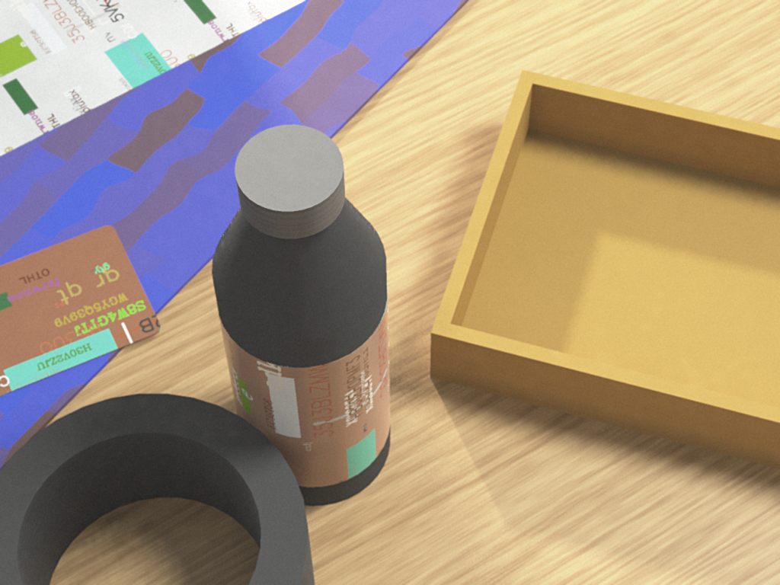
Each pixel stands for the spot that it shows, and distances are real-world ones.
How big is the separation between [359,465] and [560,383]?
0.252ft

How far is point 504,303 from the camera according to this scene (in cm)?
61.8

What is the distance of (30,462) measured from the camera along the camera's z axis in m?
0.534

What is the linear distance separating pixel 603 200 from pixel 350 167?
3.95 inches

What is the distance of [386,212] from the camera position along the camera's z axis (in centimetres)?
64.5

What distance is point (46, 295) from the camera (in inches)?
24.51

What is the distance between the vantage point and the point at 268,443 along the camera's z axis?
1.761 ft

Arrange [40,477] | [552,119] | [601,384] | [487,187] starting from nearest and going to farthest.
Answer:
[40,477] < [601,384] < [487,187] < [552,119]

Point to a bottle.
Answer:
(306, 314)

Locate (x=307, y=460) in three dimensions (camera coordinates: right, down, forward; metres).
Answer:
(-0.027, 0.055, 0.548)

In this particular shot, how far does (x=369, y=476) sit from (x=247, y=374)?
0.268ft

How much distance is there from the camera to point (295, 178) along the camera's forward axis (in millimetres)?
456

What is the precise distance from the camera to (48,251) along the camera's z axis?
2.078 ft

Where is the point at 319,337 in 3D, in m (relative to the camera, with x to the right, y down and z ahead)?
(-0.021, 0.013, 0.485)

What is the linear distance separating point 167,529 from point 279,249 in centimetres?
14.9

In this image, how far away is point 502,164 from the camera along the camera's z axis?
2.029 ft

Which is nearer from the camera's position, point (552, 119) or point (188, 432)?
point (188, 432)

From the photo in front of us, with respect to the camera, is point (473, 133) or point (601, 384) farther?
point (473, 133)
